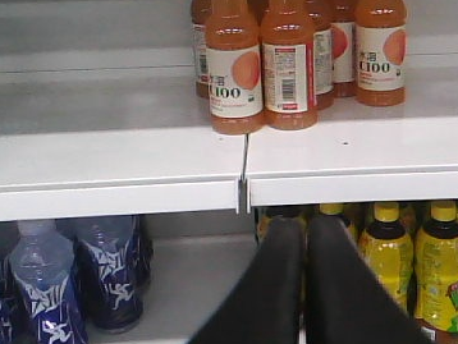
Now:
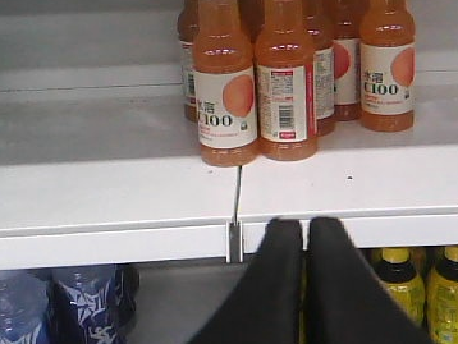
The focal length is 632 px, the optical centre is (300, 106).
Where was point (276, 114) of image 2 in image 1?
[280, 87]
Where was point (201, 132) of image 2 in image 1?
[212, 103]
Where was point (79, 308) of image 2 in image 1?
[101, 266]
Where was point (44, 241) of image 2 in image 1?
[76, 193]
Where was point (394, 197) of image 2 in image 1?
[384, 159]
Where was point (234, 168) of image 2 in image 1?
[242, 136]
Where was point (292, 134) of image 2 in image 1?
[294, 106]
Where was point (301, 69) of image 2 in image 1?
[302, 47]
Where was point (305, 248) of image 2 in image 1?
on the gripper
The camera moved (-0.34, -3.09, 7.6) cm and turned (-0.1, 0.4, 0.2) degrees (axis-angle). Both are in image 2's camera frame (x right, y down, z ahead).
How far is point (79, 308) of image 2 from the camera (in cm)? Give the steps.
Same point in image 1: (101, 266)
Lens distortion: small
With the camera's turn undone = (101, 266) rotated by (0.1, -0.4, -0.2) degrees = (97, 266)
Shift in y = 266 - 308 = -42 px
Pixels from centre = 266 - 106 = 160 px
Depth = (focal length * move down - pixels from centre * move ahead) / shift = (632 * (-3.09) - 160 * 7.6) / (-42) = (-1952.88 - 1216) / (-42) = -3168.88 / (-42) = 75.4 cm
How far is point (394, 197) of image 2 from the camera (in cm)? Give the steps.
Same point in image 1: (384, 159)
Lens distortion: small
With the camera's turn undone = (384, 159) rotated by (0.1, -0.4, -0.2) degrees = (380, 158)
Shift in y = 158 - 197 = -39 px
Pixels from centre = 158 - 106 = 52 px
Depth = (focal length * move down - pixels from centre * move ahead) / shift = (632 * (-3.09) - 52 * 7.6) / (-39) = (-1952.88 - 395.2) / (-39) = -2348.08 / (-39) = 60.2 cm
